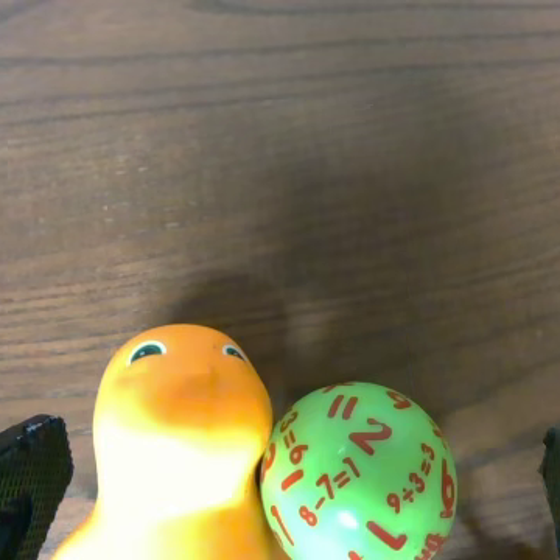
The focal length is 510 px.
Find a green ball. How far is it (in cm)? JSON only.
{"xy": [360, 490], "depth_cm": 14.4}
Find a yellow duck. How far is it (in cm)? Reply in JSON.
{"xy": [184, 409], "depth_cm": 15.2}
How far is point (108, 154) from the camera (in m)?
0.24
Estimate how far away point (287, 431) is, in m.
0.16
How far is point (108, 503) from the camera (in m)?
0.16
